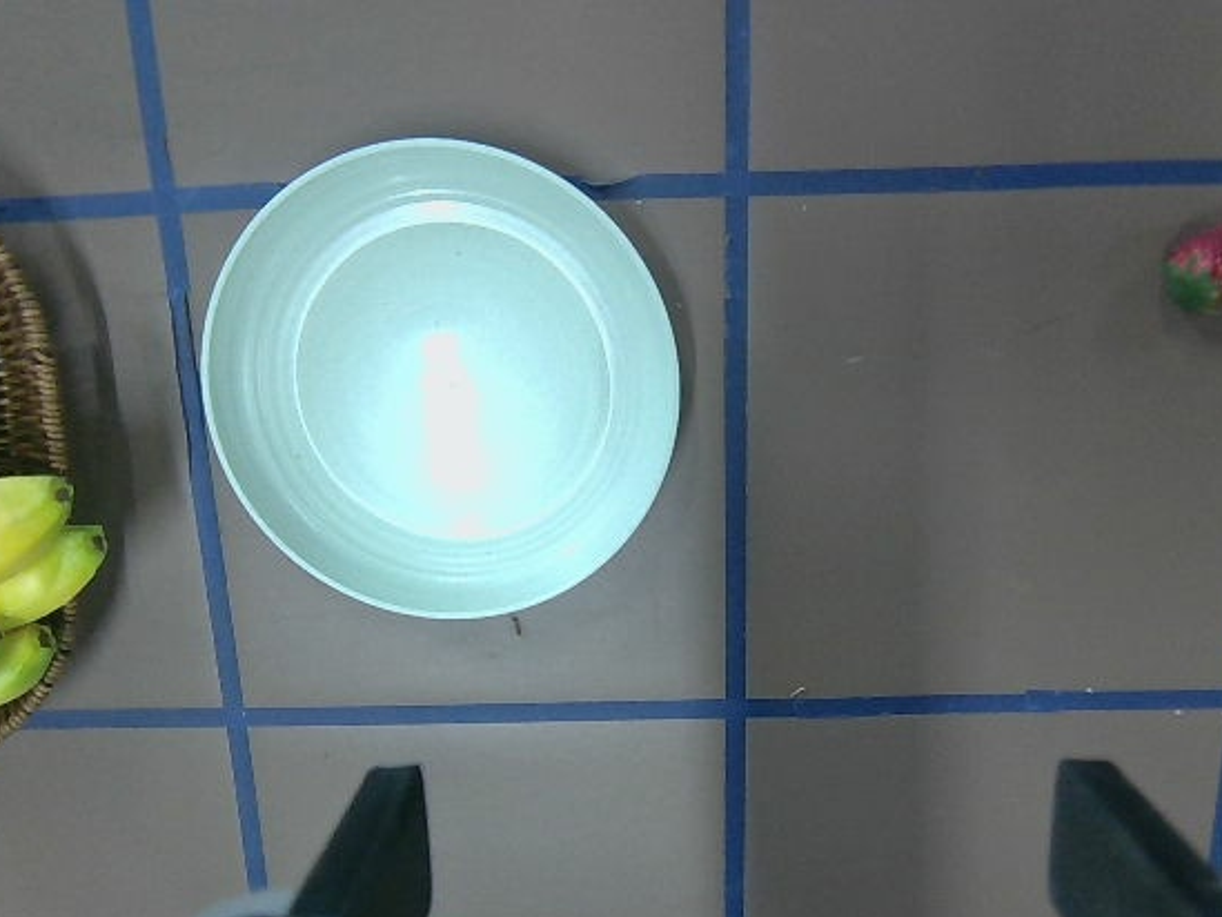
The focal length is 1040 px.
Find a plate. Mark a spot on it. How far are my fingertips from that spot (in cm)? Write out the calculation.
Where the fingertips would meet: at (738, 783), depth ~ 15.9 cm
Plate: at (439, 368), depth ~ 44.4 cm
Forward = object depth - fingertip depth = 44.4 - 15.9 = 28.5 cm
Right of the fingertips ~ -10.7 cm
Down from the fingertips ~ -10.8 cm
Total distance = sqrt(forward**2 + right**2 + down**2) = sqrt(28.5**2 + (-10.7)**2 + (-10.8)**2) = 32.3 cm
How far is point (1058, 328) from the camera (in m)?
0.45
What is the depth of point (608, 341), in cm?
43.7
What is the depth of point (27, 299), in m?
0.41
